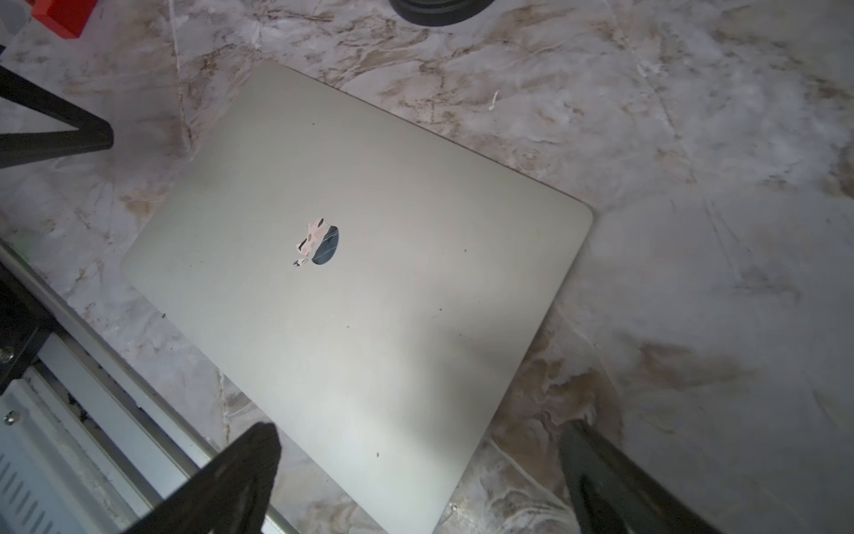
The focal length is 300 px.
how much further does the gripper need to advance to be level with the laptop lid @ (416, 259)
To be level with the laptop lid @ (416, 259), the gripper must still advance 12.4 cm.
